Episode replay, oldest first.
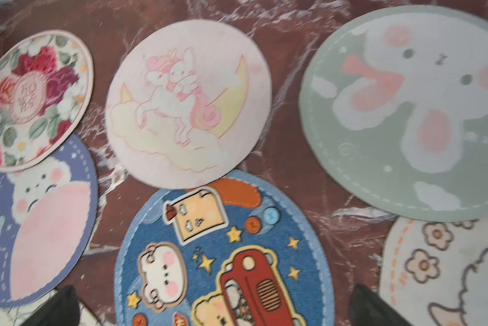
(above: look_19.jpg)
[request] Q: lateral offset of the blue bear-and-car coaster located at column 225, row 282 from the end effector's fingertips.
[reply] I'd say 10 millimetres right.
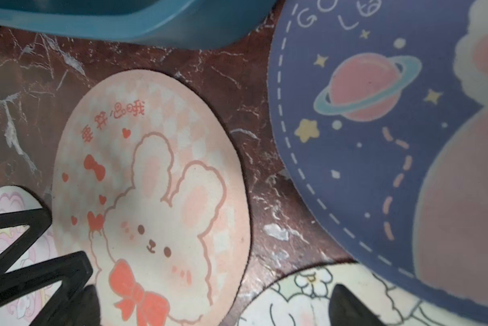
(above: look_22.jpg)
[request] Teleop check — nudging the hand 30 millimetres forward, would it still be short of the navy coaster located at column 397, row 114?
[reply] yes
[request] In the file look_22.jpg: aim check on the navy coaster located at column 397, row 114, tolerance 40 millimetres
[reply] no
